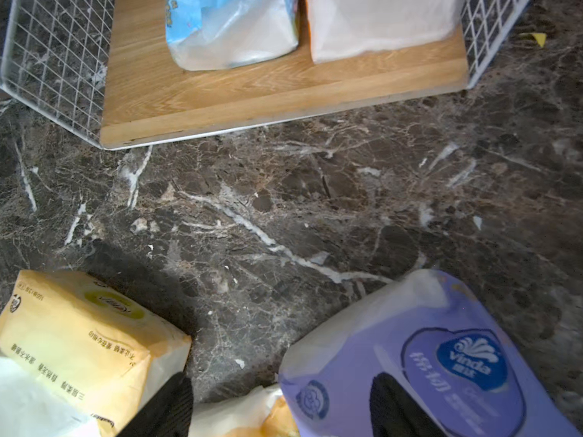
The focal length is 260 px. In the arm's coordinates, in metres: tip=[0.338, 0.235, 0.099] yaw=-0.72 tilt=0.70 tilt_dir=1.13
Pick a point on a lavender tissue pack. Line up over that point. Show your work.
Lavender tissue pack: pixel (405, 354)
Going straight down, the gripper lands at: (307, 342)
Error right in the picture: about 0.049 m
Error up in the picture: about 0.006 m (measured parallel to the ground, though from here the point appears below the landing spot)
Picture right, in the arm's axes = (cos(yaw), sin(yaw)) = (cos(-0.72), sin(-0.72)) = (0.752, -0.659)
Picture up, in the arm's axes = (-sin(yaw), cos(yaw)) = (0.659, 0.752)
Move = error right * picture right + error up * picture up = 0.049 * (0.752, -0.659) + 0.006 * (0.659, 0.752) = (0.041, -0.028) m
Goal = tip + move = (0.338, 0.235) + (0.041, -0.028) = (0.379, 0.207) m
Length of the move = sqrt(0.041^2 + (-0.028)^2) = 0.050 m
Already lined up (within 0.02 m)? 0.050 >= 0.02, so no
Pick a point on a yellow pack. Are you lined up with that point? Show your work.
Yellow pack: pixel (91, 343)
Going straight down, the gripper lands at: (307, 342)
Error right in the picture: about -0.125 m
Error up in the picture: about 0.000 m
Picture right, in the arm's axes = (cos(yaw), sin(yaw)) = (cos(-0.72), sin(-0.72)) = (0.752, -0.659)
Picture up, in the arm's axes = (-sin(yaw), cos(yaw)) = (0.659, 0.752)
Move = error right * picture right + error up * picture up = -0.125 * (0.752, -0.659) + 0.000 * (0.659, 0.752) = (-0.094, 0.082) m
Goal = tip + move = (0.338, 0.235) + (-0.094, 0.082) = (0.244, 0.317) m
Length of the move = sqrt((-0.094)^2 + 0.082^2) = 0.125 m
Lined up (within 0.02 m)? 0.125 >= 0.02, so no
